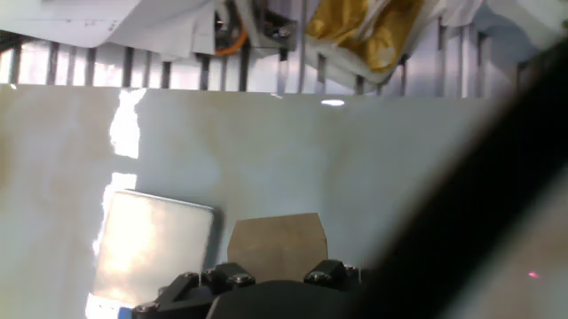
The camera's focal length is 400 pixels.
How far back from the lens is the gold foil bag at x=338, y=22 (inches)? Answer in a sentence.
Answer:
In camera coordinates, the gold foil bag at x=338, y=22 has a depth of 15.5 in.
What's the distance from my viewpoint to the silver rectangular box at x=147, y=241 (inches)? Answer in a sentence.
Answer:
The camera depth at the silver rectangular box at x=147, y=241 is 15.5 in.
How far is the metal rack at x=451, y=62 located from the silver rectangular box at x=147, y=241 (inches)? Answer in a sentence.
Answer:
The distance separating the metal rack at x=451, y=62 and the silver rectangular box at x=147, y=241 is roughly 13.9 in.
